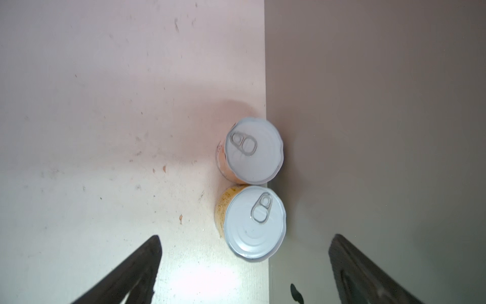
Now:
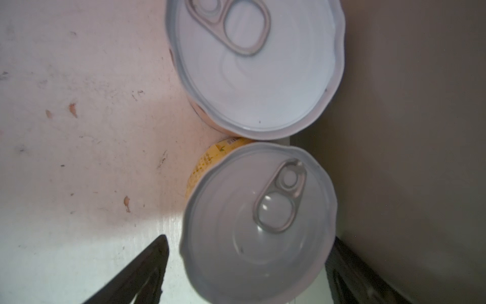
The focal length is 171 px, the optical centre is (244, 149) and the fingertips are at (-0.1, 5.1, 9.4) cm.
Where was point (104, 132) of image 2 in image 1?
[176, 180]
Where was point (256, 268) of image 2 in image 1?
[253, 240]
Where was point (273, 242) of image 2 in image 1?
[259, 227]
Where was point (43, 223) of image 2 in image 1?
[138, 227]
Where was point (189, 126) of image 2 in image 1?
[216, 179]
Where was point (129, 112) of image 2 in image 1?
[189, 170]
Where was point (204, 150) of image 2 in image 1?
[223, 191]
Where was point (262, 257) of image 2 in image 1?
[255, 234]
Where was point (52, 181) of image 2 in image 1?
[147, 204]
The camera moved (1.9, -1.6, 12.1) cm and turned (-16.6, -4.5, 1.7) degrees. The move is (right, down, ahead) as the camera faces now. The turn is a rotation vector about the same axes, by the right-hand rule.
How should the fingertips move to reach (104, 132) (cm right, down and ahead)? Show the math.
Match in image 1: (176, 180)
Lens distortion: small
With the camera's turn undone = (176, 180) rotated by (16.6, 4.5, -1.7) degrees = (192, 132)
Parallax in x = 192 − 104 = 88 px
Pixels from centre = 192 − 244 = -52 px
Depth = (focal length × move right − pixels from centre × move ahead) / parallax = (171 × 1.9 − (-52) × 12.1) / 88 = (324.9 − (-629.2)) / 88 = 954.1 / 88 = 10.8 cm
Right of the camera = (x − centre x) × depth / focal length = (104 − 244) × 10.8 / 171 = -8.8 cm
Down from the camera = (y − centre y) × depth / focal length = (132 − 149) × 10.8 / 171 = -1.1 cm
From the fingertips = (right, down, depth) − fingertips = (-8.8, -1.1, 10.8) − (-0.1, 5.1, 9.4) = (-8.7, -6.2, 1.4) cm
Is that point where the fingertips would close? no
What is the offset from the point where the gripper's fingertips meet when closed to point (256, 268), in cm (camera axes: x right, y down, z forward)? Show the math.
Match in image 1: (253, 240)
Lens distortion: small
With the camera's turn undone = (253, 240) rotated by (16.6, 4.5, -1.7) degrees = (267, 183)
Parallax in y = 183 − 268 = -85 px
Pixels from centre = 183 − 149 = 34 px
Depth = (focal length × move down − pixels from centre × move ahead) / parallax = (171 × (-1.6) − 34 × 12.1) / (-85) = (-273.6 − 411.4) / (-85) = -685 / (-85) = 8.1 cm
Right of the camera ≈ 0.6 cm
Down from the camera ≈ 5.3 cm
From the fingertips = (right, down, depth) − fingertips = (0.6, 5.3, 8.1) − (-0.1, 5.1, 9.4) = (0.7, 0.2, -1.3) cm
Is that point where the fingertips would close? yes
